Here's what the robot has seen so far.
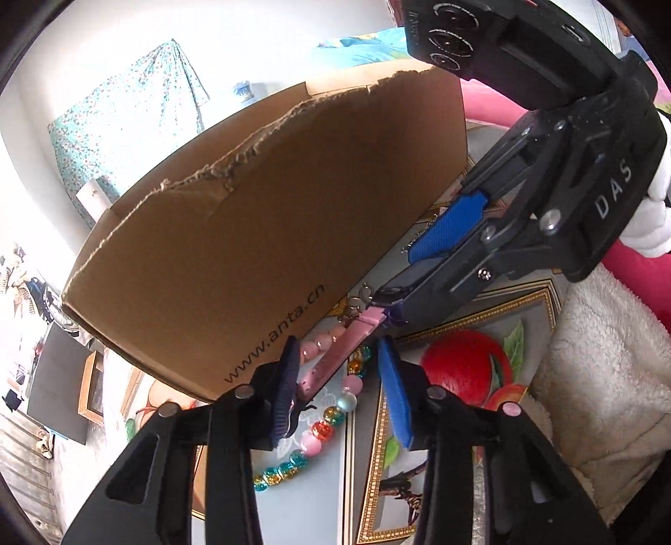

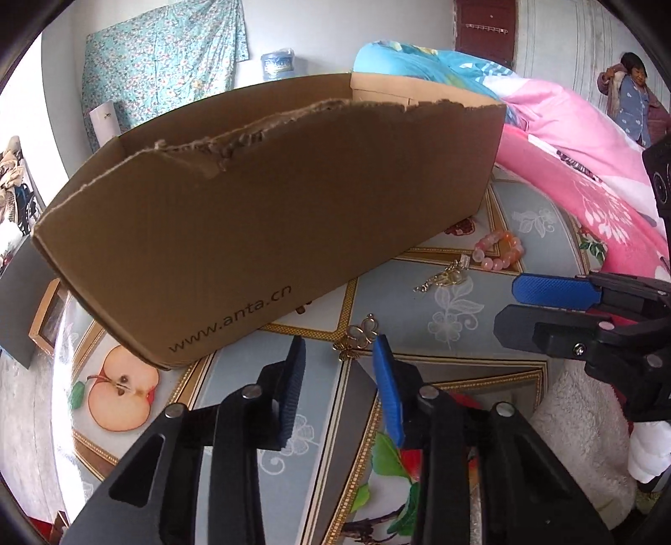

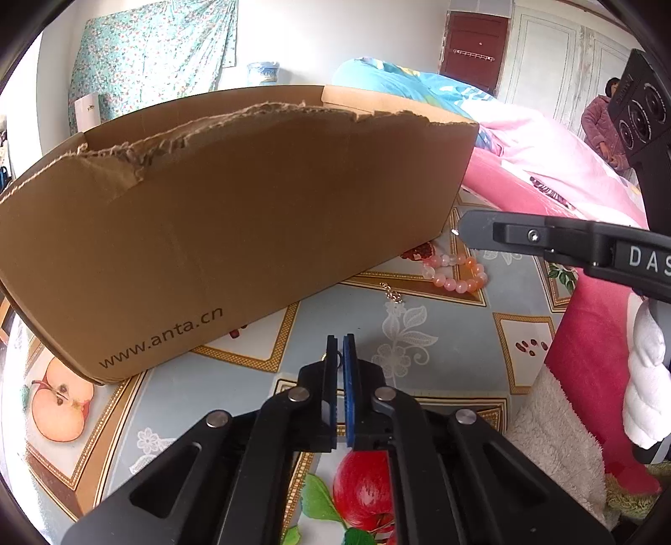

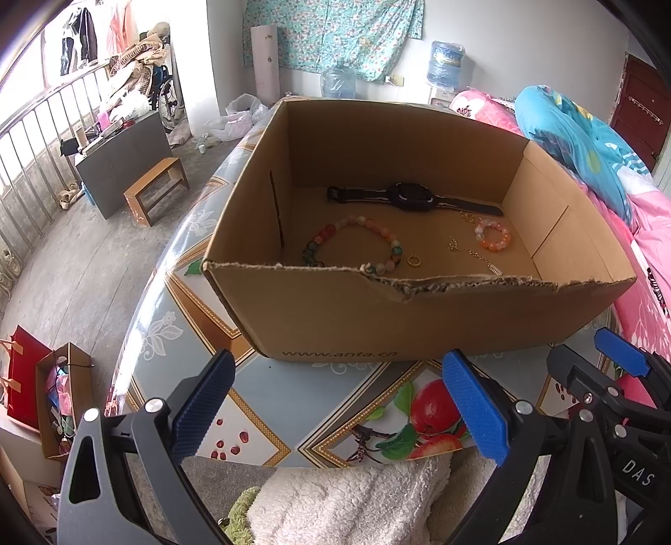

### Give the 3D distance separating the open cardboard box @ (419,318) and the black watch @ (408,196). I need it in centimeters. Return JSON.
{"estimate_cm": 19.5}

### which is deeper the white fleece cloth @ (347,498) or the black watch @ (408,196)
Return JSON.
{"estimate": "black watch"}

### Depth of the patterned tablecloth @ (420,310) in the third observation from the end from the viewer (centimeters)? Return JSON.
{"estimate_cm": 15.2}

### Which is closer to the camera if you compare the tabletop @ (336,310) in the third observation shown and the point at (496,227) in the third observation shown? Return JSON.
{"estimate": "point at (496,227) in the third observation shown"}

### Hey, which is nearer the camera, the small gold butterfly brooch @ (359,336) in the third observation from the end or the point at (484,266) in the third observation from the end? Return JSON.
{"estimate": "small gold butterfly brooch @ (359,336) in the third observation from the end"}

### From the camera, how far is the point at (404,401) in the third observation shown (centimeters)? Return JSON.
{"estimate_cm": 7.2}

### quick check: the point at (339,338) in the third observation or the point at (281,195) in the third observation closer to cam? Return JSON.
{"estimate": "point at (281,195) in the third observation"}

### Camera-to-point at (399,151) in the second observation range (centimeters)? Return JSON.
{"estimate_cm": 11.4}

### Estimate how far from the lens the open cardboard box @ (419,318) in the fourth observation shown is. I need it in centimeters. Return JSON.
{"estimate_cm": 11.4}

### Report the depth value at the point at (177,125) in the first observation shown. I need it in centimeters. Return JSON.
{"estimate_cm": 141.8}

